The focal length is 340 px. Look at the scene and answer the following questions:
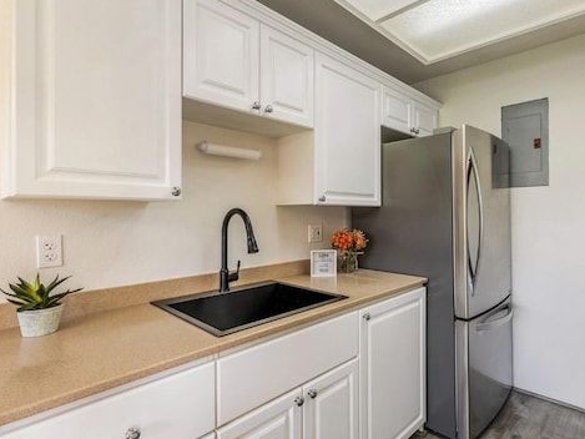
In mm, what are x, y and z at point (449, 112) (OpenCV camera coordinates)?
(1287, -869, 2622)

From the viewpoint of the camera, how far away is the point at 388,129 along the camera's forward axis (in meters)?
2.21

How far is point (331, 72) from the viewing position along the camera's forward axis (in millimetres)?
1815

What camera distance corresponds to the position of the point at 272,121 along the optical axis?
163 cm

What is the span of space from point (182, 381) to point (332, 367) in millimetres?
646

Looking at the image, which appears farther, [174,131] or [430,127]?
[430,127]

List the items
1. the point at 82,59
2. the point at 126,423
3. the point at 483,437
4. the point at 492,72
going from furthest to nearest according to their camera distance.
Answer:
1. the point at 492,72
2. the point at 483,437
3. the point at 82,59
4. the point at 126,423

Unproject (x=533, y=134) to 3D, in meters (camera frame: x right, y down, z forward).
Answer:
(1.67, -0.59, 2.18)

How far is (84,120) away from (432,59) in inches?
74.0

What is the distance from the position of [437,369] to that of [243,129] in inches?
67.5

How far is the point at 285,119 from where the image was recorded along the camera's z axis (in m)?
1.62

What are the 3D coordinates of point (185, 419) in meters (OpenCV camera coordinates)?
(-0.29, 0.55, 0.96)

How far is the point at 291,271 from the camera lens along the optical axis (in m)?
2.08

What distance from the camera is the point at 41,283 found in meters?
1.27

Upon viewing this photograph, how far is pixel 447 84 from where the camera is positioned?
263 cm

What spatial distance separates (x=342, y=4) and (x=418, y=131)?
125 cm

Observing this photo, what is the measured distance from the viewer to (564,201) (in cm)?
206

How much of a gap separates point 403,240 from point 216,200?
112 cm

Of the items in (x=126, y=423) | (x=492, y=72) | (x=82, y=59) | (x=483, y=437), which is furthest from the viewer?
(x=492, y=72)

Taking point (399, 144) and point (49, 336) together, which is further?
point (399, 144)

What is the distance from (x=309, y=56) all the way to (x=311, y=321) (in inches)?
50.5

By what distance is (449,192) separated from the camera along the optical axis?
176 cm

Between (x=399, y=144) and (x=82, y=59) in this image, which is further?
(x=399, y=144)
